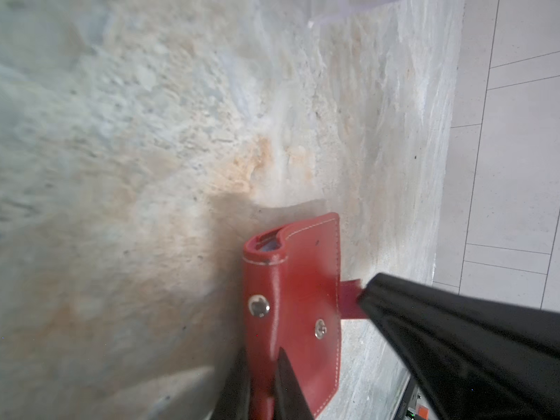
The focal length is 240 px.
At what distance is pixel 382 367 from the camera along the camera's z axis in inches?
10.09

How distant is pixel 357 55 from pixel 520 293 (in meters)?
0.635

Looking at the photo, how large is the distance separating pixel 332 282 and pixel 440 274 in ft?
1.965

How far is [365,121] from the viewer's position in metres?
0.169

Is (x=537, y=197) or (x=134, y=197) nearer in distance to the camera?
(x=134, y=197)

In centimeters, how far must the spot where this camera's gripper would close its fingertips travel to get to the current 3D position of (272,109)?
9.3

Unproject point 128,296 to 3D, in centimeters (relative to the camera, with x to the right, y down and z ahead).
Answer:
(-3.9, 2.1, 5.7)

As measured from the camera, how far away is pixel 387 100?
19.8cm

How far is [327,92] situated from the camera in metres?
0.127

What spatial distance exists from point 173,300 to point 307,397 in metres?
0.090

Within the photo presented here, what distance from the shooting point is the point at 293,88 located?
104 millimetres

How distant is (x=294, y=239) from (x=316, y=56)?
0.269 feet

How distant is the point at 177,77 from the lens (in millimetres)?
64

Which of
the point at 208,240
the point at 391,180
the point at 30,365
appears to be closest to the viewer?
the point at 30,365

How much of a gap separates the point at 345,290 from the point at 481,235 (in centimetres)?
57.4

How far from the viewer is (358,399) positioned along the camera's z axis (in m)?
0.206

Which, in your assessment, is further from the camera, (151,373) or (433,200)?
(433,200)

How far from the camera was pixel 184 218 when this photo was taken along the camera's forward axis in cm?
6.8

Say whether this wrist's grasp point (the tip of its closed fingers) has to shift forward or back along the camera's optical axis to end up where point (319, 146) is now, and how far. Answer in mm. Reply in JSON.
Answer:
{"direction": "forward", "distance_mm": 33}

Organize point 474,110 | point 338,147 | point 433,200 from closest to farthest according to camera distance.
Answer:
point 338,147, point 433,200, point 474,110

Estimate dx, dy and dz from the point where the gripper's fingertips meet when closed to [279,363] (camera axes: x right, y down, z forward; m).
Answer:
(0.009, -0.006, -0.012)

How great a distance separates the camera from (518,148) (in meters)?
0.528

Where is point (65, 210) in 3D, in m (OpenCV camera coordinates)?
(-0.046, 0.000, 0.047)

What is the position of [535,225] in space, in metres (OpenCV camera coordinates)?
(0.505, 0.030, 0.512)

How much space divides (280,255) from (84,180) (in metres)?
0.057

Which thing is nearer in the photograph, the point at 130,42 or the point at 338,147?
the point at 130,42

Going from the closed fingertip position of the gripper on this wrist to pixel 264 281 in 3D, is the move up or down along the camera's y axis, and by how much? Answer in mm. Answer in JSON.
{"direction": "up", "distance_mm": 33}
